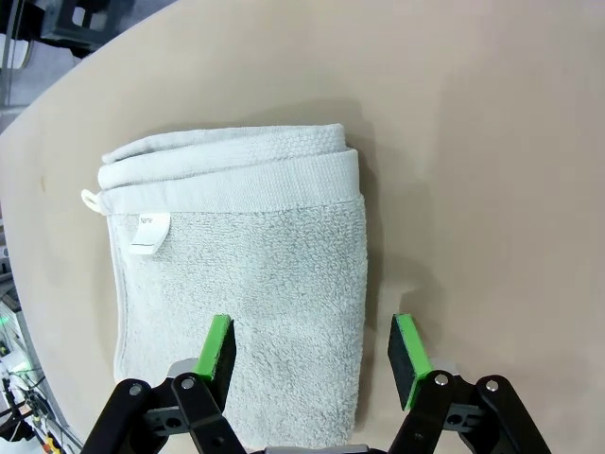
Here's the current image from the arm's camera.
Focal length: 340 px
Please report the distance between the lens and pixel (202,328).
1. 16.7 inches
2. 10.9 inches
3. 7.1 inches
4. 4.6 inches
3.
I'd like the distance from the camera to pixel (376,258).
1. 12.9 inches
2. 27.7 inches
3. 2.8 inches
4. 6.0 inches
4.
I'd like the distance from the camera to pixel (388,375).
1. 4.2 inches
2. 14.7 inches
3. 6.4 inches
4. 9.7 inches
3.
